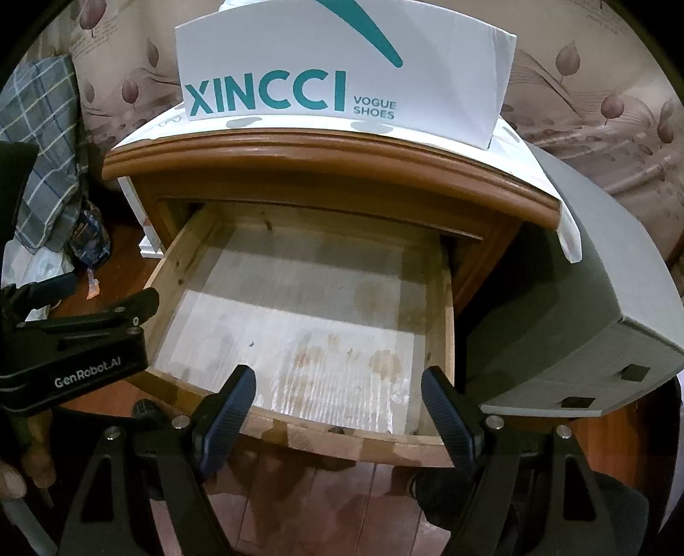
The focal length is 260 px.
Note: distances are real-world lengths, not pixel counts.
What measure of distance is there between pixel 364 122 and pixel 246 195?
13.6cm

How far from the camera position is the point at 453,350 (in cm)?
23.8

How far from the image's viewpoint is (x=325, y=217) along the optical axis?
1.261ft

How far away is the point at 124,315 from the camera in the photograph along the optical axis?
0.323ft

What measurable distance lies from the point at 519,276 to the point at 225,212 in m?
0.476

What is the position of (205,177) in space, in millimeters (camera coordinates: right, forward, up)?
(-134, 225, 120)

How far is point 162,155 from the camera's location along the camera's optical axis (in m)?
0.175

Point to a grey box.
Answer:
[599, 308]

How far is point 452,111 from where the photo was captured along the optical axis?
0.153 m

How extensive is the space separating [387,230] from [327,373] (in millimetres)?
225

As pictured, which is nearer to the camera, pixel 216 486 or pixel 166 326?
pixel 166 326

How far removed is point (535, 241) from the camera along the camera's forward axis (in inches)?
11.65

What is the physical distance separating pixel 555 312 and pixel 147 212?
0.534 meters

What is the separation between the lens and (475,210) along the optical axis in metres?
0.204

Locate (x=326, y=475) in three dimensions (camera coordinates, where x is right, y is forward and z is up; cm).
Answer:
(-2.1, 43.0, -35.4)

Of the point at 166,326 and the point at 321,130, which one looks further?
the point at 166,326

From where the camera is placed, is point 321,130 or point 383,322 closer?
point 321,130

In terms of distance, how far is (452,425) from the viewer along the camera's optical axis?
0.260 ft
